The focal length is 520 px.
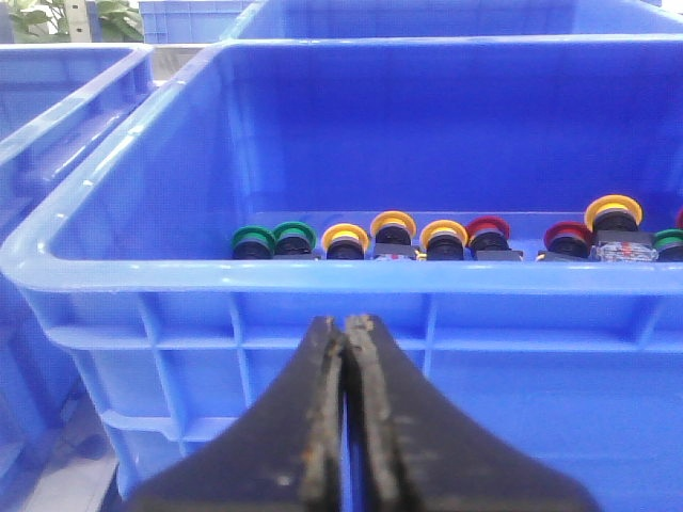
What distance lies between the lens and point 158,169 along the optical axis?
11.21 inches

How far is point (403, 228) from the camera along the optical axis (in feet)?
1.387

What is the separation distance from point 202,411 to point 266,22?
1.659 ft

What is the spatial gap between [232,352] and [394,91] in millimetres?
305

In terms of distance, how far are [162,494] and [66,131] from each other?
291 millimetres

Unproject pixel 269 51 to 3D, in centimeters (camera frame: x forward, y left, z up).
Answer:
(42.1, 5.8, 14.6)

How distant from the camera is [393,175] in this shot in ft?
1.534

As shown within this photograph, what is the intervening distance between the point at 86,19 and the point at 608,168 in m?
1.229

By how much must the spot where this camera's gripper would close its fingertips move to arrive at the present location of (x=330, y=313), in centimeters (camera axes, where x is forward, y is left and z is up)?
(5.5, 0.3, 0.7)

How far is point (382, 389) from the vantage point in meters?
0.081

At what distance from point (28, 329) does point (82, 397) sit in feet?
0.203

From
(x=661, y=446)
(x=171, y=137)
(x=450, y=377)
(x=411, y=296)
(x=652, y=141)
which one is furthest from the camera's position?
(x=652, y=141)

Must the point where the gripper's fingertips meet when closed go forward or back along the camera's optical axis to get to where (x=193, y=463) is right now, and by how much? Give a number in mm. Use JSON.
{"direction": "back", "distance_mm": 55}

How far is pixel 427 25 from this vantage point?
70.0 centimetres

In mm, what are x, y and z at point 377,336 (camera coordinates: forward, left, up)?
(100, -7, -19)

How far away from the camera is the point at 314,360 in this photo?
0.091 meters

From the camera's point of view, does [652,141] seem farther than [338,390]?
Yes

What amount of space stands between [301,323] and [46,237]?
93 mm

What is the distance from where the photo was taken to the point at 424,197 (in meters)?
0.480

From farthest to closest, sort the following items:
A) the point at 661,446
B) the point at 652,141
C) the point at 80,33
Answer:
the point at 80,33, the point at 652,141, the point at 661,446

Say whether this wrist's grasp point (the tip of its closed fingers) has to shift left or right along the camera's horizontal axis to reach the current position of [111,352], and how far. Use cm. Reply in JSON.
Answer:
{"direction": "left", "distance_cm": 8.0}

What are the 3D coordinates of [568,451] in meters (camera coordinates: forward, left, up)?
(0.215, -0.091, -0.088)

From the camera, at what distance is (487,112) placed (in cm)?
43.4

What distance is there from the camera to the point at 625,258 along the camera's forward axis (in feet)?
1.149

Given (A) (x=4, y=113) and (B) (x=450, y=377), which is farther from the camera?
(A) (x=4, y=113)

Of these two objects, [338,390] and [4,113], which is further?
[4,113]

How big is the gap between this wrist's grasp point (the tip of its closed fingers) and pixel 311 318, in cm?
5.8
